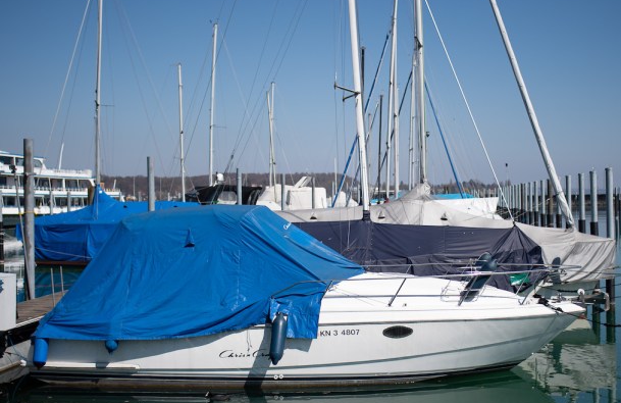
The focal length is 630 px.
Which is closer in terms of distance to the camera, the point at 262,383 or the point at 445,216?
the point at 262,383

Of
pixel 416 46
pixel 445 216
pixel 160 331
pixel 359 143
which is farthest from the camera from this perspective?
pixel 416 46

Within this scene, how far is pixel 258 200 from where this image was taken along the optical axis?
1208 inches

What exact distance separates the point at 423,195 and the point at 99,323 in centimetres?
1187

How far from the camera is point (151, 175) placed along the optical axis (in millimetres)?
17046

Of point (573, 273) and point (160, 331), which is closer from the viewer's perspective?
point (160, 331)

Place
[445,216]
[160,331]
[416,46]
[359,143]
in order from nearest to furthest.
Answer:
[160,331] < [359,143] < [445,216] < [416,46]

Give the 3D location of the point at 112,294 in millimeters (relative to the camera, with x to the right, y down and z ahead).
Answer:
(-2998, 1407, 9728)

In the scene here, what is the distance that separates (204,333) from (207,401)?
4.12 feet

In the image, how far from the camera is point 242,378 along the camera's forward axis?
9.67m

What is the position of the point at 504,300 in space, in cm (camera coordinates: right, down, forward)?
(305, 156, 990)

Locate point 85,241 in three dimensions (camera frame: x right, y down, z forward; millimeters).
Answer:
(-9253, 1630, 26327)

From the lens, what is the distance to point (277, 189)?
3176cm

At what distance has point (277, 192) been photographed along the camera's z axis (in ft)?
103

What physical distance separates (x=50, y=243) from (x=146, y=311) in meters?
19.5

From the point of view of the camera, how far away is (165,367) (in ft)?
31.8

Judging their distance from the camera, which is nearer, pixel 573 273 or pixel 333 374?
pixel 333 374

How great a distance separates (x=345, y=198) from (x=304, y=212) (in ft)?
62.2

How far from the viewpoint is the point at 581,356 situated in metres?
12.6

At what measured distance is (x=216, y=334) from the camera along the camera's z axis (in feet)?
30.9

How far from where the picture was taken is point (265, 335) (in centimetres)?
940

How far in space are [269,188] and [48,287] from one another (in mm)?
11779

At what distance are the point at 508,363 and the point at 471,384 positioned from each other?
0.67 metres
